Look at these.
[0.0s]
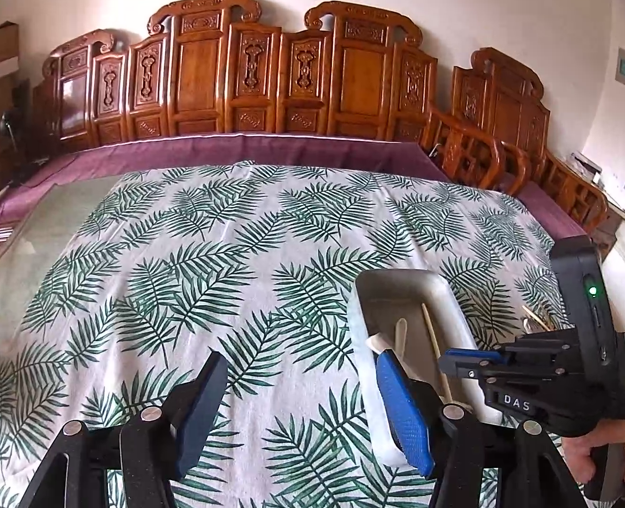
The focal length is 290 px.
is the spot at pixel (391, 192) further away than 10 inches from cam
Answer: Yes
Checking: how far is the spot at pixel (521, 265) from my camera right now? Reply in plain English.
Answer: The camera is separated from the spot at pixel (521, 265) by 18.2 inches.
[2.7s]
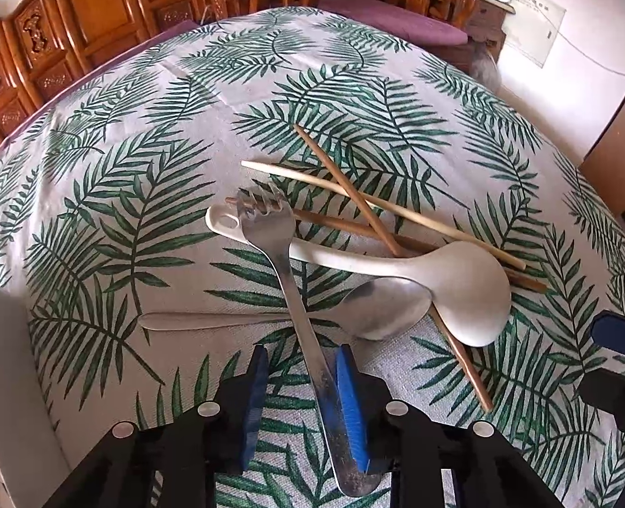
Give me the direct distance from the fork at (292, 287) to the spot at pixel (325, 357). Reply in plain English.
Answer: The 3D distance between the fork at (292, 287) and the spot at pixel (325, 357) comes to 1.4 inches.
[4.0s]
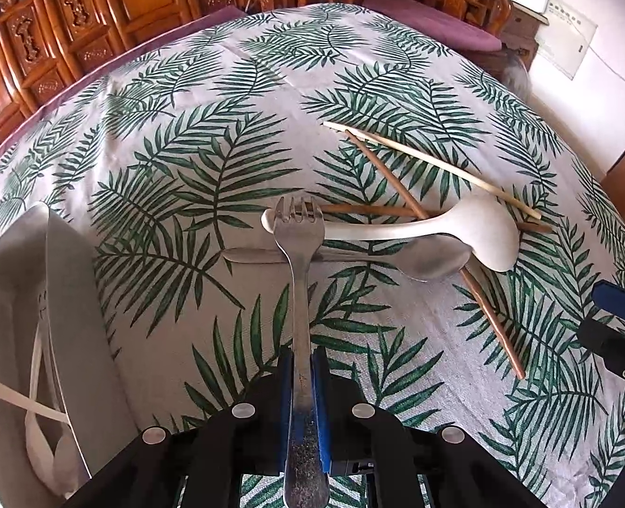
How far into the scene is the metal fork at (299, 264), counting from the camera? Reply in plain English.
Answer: Relative to the camera, the metal fork at (299, 264) sits at a depth of 5.7 inches.
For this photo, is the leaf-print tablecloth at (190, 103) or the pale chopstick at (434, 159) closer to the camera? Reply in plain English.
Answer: Of the pale chopstick at (434, 159) and the leaf-print tablecloth at (190, 103), the one nearer the lens is the pale chopstick.
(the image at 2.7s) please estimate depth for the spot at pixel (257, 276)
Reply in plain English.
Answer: The range from the camera to the spot at pixel (257, 276) is 5.6 inches.
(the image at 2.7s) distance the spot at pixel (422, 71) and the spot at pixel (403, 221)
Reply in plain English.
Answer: Going straight from the spot at pixel (422, 71) to the spot at pixel (403, 221) covers 9.3 inches.
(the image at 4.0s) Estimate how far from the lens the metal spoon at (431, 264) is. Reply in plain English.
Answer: In camera coordinates, the metal spoon at (431, 264) has a depth of 6.1 inches.
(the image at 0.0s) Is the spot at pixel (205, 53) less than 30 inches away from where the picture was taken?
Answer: No
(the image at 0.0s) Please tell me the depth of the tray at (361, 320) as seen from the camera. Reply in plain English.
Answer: Measured from the camera, the tray at (361, 320) is 10.7 inches away.
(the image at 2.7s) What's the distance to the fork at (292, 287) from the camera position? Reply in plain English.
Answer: From the look of it, the fork at (292, 287) is 5.3 inches from the camera.
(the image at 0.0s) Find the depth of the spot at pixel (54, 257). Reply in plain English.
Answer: In camera coordinates, the spot at pixel (54, 257) has a depth of 13.9 inches.
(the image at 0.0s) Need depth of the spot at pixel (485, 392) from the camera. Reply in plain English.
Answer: The spot at pixel (485, 392) lies at roughly 5.8 inches from the camera.
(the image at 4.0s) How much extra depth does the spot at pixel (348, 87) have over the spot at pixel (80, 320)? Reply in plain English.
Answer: Along the optical axis, the spot at pixel (348, 87) lies beyond the spot at pixel (80, 320) by 5.1 inches.
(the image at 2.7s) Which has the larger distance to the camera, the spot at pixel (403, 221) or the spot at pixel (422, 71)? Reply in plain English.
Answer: Of the spot at pixel (403, 221) and the spot at pixel (422, 71), the more distant from the viewpoint is the spot at pixel (422, 71).
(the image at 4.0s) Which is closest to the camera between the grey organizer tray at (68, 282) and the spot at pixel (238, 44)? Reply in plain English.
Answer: Between the grey organizer tray at (68, 282) and the spot at pixel (238, 44), the one that comes first in depth is the grey organizer tray at (68, 282).
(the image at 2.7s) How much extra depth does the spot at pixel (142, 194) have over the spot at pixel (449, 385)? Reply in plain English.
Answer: Seen from the camera, the spot at pixel (142, 194) lies further off than the spot at pixel (449, 385) by about 2.1 inches.
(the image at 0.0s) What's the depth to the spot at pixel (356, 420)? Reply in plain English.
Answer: From where the picture was taken, the spot at pixel (356, 420) is about 9.5 inches away.
